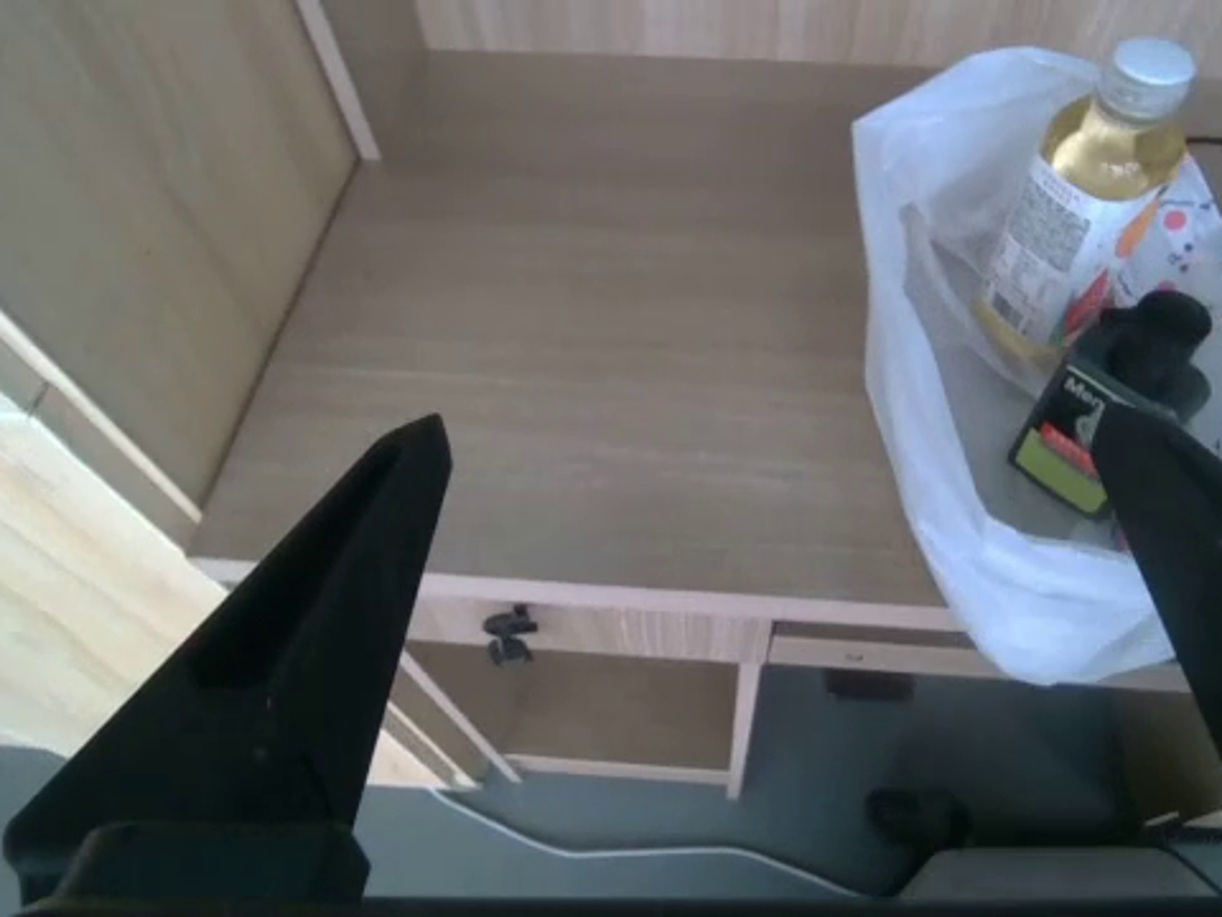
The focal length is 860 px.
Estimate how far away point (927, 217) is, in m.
0.537
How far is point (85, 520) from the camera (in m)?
0.446
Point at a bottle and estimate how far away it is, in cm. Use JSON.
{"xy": [1106, 164], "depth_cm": 41.0}
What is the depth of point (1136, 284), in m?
0.498
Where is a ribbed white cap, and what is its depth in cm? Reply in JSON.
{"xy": [1144, 80], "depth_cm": 38.2}
